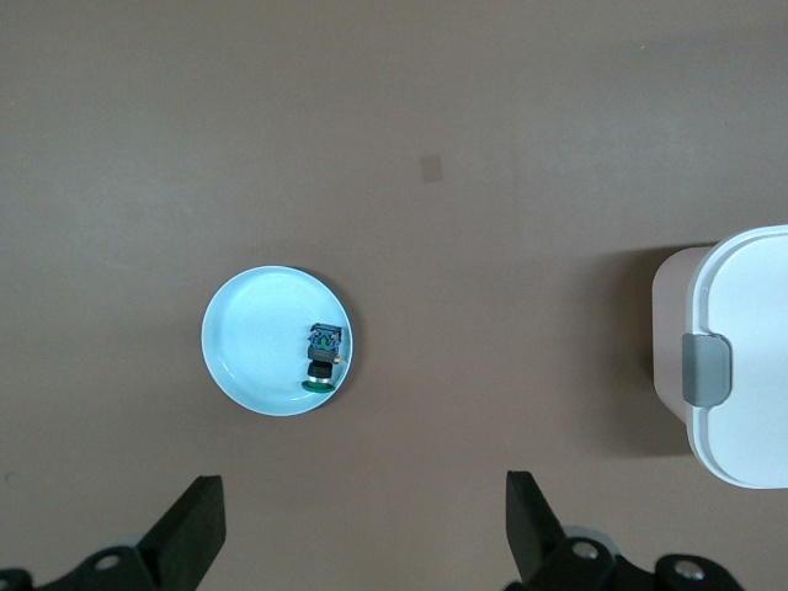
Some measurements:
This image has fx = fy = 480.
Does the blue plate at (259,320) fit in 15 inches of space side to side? yes
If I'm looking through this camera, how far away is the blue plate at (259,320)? 23.1 inches
